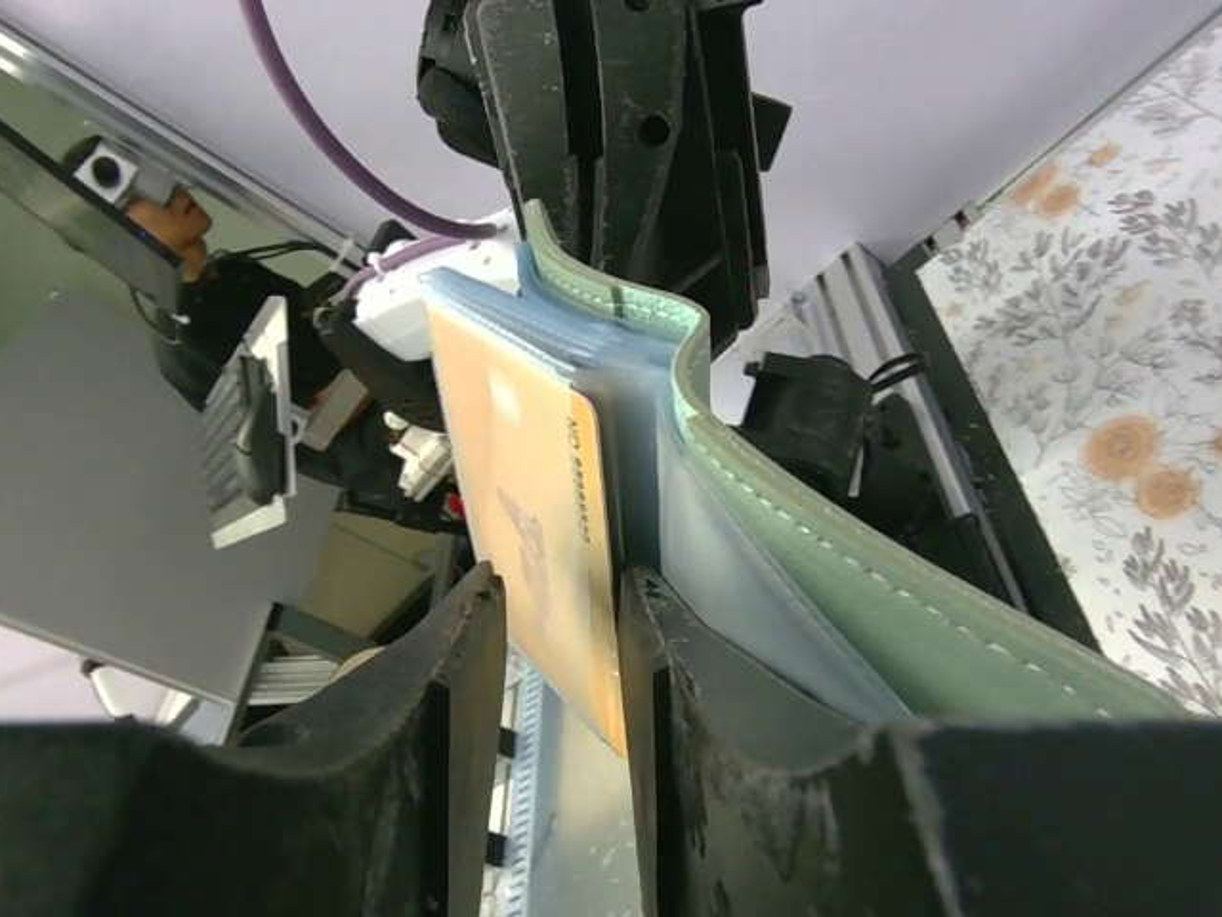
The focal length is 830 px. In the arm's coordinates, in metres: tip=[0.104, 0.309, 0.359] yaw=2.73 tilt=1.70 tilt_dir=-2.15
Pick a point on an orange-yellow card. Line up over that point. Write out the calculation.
Orange-yellow card: pixel (526, 449)
Going straight down, the gripper lands at: (560, 569)
Error right in the picture ≈ 0.013 m, after correcting for the viewing angle (in raw pixels, the point is left of the landing spot)
Error up in the picture ≈ 0.008 m
Picture right, in the arm's axes = (cos(yaw), sin(yaw)) = (cos(2.73), sin(2.73)) = (-0.916, 0.400)
Picture up, in the arm's axes = (-sin(yaw), cos(yaw)) = (-0.400, -0.916)
Move = error right * picture right + error up * picture up = 0.013 * (-0.916, 0.400) + 0.008 * (-0.400, -0.916) = (-0.015, -0.002) m
New position = tip + move = (0.104, 0.309) + (-0.015, -0.002) = (0.089, 0.307) m
Length of the move = sqrt((-0.015)^2 + (-0.002)^2) = 0.015 m
Lined up already (within 0.02 m)? 0.015 < 0.02, so yes
